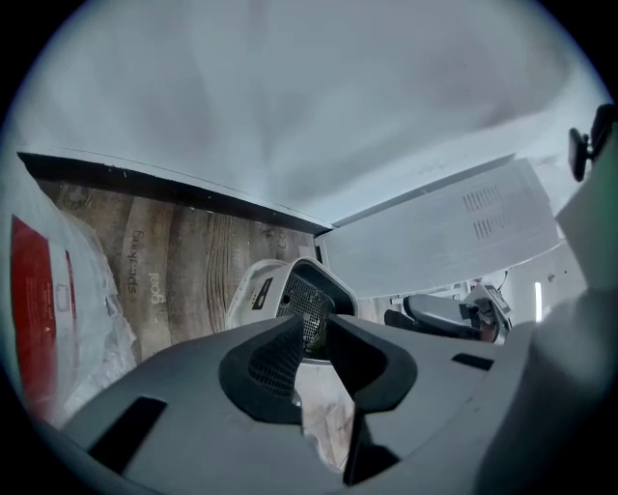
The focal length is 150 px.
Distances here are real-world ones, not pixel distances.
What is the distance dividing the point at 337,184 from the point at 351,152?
0.094 meters

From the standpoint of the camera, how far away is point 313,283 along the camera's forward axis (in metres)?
0.328

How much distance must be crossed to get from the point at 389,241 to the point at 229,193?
0.439m

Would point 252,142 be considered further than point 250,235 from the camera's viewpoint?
No

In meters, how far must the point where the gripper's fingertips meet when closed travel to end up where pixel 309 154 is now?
0.237

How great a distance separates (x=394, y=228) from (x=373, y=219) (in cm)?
7.4

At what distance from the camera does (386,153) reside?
0.230m

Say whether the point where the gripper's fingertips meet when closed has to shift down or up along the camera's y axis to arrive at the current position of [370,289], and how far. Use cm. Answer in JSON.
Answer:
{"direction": "down", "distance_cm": 7.9}

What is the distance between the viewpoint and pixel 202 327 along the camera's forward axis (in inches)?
9.35

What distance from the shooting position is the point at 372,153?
22.9 cm

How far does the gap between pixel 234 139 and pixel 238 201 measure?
5.98 inches

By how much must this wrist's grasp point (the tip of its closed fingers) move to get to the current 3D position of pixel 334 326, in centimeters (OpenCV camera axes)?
(0.8, -0.1, -2.1)

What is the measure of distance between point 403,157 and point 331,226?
340 millimetres

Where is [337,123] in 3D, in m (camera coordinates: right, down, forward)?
(0.037, -0.175, 0.166)

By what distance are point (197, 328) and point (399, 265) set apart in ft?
1.717

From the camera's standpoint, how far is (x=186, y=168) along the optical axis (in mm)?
180

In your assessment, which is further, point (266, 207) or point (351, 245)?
point (351, 245)

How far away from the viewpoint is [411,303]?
124 mm

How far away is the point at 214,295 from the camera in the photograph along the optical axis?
27.6 centimetres

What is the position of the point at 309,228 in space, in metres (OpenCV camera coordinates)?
(-0.005, -0.070, 0.523)

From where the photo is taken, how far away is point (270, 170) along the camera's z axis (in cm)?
24.1

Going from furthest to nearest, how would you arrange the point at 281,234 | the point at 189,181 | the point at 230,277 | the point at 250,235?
1. the point at 281,234
2. the point at 250,235
3. the point at 230,277
4. the point at 189,181

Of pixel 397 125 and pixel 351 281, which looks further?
pixel 351 281

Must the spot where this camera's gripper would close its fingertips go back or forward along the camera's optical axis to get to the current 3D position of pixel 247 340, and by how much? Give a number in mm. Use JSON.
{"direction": "back", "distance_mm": 48}

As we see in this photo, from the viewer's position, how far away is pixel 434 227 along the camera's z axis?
32.7cm

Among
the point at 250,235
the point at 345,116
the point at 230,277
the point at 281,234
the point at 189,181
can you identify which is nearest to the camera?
the point at 345,116

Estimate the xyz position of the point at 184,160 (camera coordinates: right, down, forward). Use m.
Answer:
(-0.197, -0.136, 0.166)
